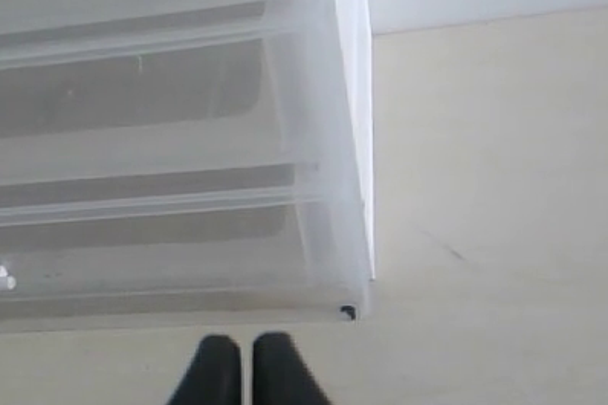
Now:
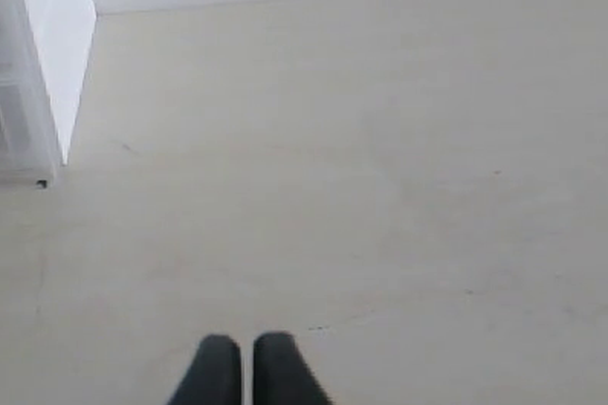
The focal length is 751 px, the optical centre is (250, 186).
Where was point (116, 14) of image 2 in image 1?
[395, 34]
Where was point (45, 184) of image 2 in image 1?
[352, 312]
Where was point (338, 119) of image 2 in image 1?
out of view
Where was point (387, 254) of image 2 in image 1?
out of view
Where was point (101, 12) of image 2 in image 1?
[375, 32]
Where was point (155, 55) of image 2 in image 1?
[460, 97]
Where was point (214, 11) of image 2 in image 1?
[528, 25]
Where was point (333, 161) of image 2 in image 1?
out of view
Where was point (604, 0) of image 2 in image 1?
out of view
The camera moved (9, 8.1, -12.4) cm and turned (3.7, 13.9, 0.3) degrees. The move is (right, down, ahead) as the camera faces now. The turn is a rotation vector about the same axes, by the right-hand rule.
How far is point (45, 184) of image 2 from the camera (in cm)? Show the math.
Match in image 1: (352, 312)
Lens distortion: small
Without the rotation = (352, 312) rotated by (-3.7, -13.9, -0.3) degrees = (170, 362)
Disparity in y = 362 - 184 = 178 px
Pixels from centre = 362 - 186 = 176 px
Depth = (focal length * move down - pixels from centre * move ahead) / disparity = (751 * 8.1 - 176 * (-12.4)) / 178 = (6083.1 - (-2182.4)) / 178 = 8265.5 / 178 = 46.4 cm
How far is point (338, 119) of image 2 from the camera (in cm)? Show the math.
Match in image 1: out of view, so can't triangulate
Estimated depth ≈ 51.2 cm
